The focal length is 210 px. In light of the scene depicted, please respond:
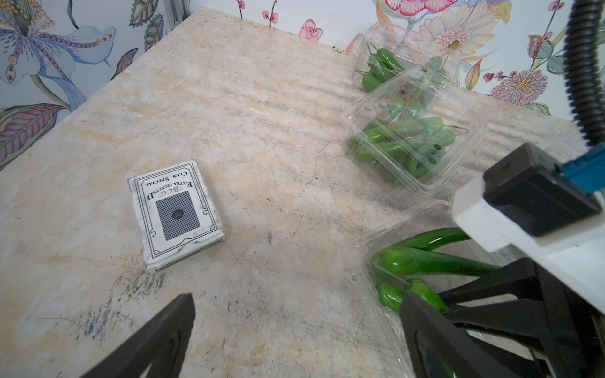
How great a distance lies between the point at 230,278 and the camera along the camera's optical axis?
7.68 inches

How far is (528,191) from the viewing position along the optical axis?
89 mm

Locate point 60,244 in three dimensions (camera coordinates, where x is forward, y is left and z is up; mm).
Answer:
(183, 211, -45)

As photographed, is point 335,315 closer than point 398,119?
Yes

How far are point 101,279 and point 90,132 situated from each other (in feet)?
0.55

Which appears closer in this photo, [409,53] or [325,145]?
[325,145]

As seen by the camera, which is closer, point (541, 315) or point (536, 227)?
point (536, 227)

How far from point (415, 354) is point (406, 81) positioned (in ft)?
1.02

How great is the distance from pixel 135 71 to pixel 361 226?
377 mm

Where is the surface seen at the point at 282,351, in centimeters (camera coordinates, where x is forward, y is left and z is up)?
(17.6, 1.7, -12.3)

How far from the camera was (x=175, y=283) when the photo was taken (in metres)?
0.18

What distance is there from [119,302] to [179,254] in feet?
0.18

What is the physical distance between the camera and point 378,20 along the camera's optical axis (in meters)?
0.40

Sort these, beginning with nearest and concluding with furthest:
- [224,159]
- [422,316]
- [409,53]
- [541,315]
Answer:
[422,316]
[541,315]
[224,159]
[409,53]

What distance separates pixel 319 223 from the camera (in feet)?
0.79

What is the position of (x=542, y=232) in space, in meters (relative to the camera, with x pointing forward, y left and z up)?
(0.094, -0.102, -0.017)

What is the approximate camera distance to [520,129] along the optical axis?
429 mm

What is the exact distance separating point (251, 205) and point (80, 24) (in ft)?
1.15

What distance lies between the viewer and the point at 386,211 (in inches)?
10.48

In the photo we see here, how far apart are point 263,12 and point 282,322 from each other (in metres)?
0.51

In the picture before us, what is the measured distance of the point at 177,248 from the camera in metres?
0.18

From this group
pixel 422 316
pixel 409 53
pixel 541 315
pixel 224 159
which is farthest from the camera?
pixel 409 53

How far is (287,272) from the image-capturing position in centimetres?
20.7
